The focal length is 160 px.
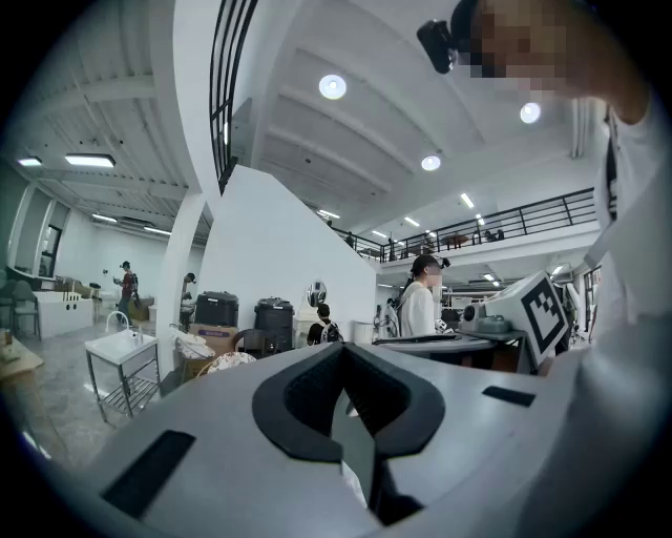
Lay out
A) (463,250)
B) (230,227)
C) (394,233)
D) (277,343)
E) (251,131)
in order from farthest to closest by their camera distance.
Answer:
1. (394,233)
2. (463,250)
3. (251,131)
4. (230,227)
5. (277,343)

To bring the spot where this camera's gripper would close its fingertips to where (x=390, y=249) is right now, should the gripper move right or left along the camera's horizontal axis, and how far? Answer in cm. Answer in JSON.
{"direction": "right", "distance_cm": 227.2}

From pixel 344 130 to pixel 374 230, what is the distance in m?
5.60

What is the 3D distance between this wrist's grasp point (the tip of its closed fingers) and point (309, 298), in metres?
3.10

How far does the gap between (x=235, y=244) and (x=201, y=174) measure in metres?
1.35

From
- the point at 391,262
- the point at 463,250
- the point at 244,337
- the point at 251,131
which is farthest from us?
the point at 391,262

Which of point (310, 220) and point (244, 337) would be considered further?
point (310, 220)

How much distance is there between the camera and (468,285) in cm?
656.7

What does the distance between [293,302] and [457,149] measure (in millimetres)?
6285

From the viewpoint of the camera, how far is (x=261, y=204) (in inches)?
110.34

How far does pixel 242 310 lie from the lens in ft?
7.86

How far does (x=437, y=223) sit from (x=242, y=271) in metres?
8.62

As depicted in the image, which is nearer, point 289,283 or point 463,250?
point 289,283

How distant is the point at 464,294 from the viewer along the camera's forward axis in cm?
354.3

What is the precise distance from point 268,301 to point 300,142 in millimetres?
5051

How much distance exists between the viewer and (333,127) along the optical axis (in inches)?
154.04

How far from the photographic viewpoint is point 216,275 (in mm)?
2279

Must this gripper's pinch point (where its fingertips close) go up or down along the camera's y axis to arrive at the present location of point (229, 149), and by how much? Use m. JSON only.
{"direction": "up", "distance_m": 2.199}

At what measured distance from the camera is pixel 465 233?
4.46 metres

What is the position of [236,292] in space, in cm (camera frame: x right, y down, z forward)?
(-172.5, 44.4, 240.5)

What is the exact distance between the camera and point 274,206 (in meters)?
2.93

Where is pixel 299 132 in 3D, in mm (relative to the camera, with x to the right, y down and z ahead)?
(-1229, -4287, 4100)

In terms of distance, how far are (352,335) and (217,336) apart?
2736 millimetres

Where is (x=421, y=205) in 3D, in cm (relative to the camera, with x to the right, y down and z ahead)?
(341.2, -251.0, 580.7)

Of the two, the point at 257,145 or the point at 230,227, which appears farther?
the point at 257,145

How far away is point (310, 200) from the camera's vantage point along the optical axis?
286.39 inches

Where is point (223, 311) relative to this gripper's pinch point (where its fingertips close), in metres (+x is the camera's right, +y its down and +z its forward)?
(-1.475, 0.521, 1.608)
